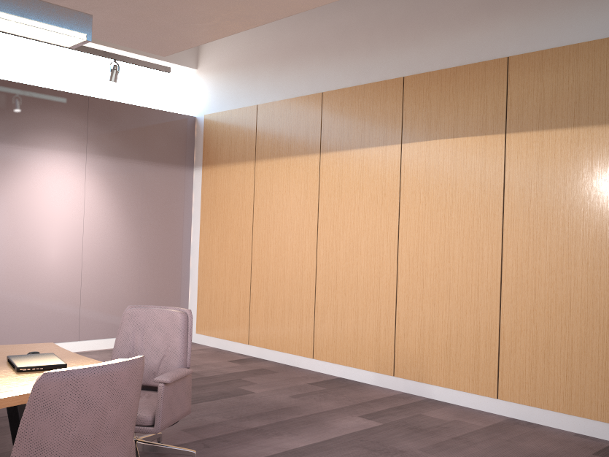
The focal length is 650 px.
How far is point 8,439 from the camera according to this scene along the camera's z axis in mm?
4306

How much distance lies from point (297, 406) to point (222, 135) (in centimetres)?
403

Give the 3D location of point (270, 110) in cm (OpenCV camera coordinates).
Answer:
(-40, -140, 768)

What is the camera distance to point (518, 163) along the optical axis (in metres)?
5.46

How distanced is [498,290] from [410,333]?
3.29 feet

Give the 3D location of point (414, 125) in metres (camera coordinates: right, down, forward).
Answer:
(1.05, -0.99, 6.22)

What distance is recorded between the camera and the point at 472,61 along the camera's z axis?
19.1 ft

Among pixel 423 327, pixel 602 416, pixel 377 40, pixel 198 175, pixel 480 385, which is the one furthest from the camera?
pixel 198 175

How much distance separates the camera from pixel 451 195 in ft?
19.4

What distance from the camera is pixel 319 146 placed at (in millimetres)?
7097

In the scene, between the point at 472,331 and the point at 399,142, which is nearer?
the point at 472,331

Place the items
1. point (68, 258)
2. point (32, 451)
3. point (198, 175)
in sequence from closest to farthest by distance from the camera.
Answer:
1. point (32, 451)
2. point (68, 258)
3. point (198, 175)

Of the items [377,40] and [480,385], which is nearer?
[480,385]

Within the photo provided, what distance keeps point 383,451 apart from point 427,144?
2.93 meters

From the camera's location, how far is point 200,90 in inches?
343

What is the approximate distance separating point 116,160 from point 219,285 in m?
2.01

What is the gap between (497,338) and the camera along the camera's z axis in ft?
18.2

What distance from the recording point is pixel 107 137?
784 cm

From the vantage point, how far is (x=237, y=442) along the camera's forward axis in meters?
4.47

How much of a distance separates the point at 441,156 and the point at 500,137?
0.59 metres

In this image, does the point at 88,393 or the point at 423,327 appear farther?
the point at 423,327

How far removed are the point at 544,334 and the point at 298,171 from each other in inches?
127

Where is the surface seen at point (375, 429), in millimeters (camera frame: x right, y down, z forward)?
(536, 1523, 4909)
